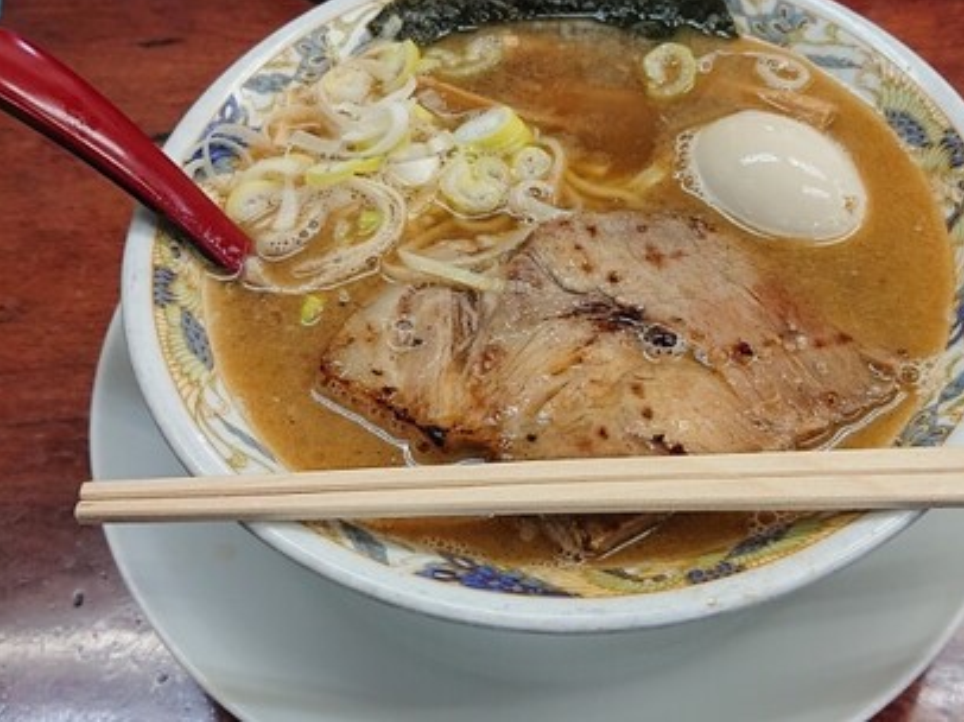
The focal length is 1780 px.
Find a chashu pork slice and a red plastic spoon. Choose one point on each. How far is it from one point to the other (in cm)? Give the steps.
Chashu pork slice: at (604, 355), depth ~ 38.8 cm
Red plastic spoon: at (93, 136), depth ~ 40.2 cm
Offset in the image plane ~ 12.5 cm
Depth offset = 40.2 - 38.8 = 1.4 cm
Distance = sqrt(offset in the image plane**2 + depth offset**2) = sqrt(12.5**2 + 1.4**2) = 12.6 cm
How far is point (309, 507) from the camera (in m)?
0.353
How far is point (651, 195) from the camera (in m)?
0.453
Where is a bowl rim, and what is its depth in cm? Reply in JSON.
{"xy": [649, 602], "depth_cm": 34.0}
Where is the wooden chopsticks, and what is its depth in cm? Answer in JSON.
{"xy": [656, 488], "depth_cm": 35.4}
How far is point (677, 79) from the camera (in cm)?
47.8
